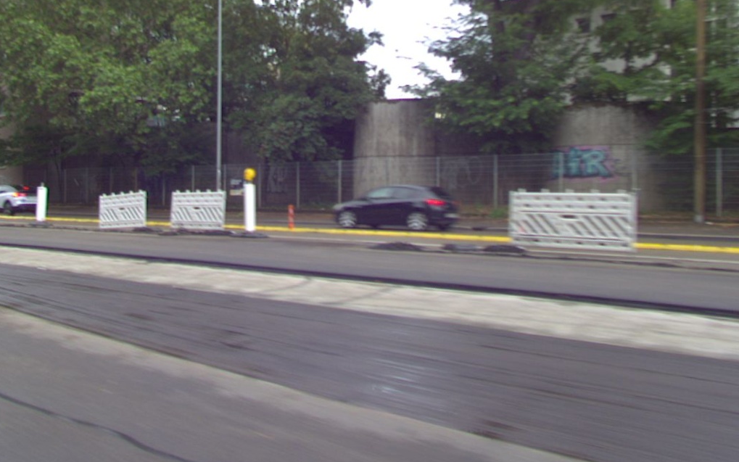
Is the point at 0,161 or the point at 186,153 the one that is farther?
the point at 0,161

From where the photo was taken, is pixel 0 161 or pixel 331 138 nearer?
pixel 331 138

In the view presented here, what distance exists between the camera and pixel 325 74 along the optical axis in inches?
1277

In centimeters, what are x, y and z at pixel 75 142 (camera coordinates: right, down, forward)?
(-1757, -509, 4139)

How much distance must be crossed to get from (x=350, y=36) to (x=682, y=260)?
92.1 feet

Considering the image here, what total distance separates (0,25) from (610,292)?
119 feet

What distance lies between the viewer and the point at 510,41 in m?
27.4

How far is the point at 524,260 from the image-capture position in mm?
11997

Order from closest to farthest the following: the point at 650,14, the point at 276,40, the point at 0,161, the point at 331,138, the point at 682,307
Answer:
1. the point at 682,307
2. the point at 650,14
3. the point at 331,138
4. the point at 276,40
5. the point at 0,161

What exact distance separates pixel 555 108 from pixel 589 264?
17.4 meters

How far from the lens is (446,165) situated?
32554mm

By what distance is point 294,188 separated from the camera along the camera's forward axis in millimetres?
39219

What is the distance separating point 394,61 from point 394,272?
62.3ft

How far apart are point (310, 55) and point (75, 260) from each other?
2502cm

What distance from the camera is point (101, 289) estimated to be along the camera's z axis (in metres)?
10.1

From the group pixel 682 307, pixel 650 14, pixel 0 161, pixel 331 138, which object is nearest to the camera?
pixel 682 307

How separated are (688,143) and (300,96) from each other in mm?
16503

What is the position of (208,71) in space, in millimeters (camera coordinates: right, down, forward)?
(-9000, -8669, 39330)

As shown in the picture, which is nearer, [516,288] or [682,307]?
[682,307]

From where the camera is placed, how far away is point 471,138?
2970 centimetres

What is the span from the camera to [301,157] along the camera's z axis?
34808 millimetres

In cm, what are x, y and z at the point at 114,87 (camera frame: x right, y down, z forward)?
(-1340, -728, 3637)

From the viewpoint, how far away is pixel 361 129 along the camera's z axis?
33.4 m
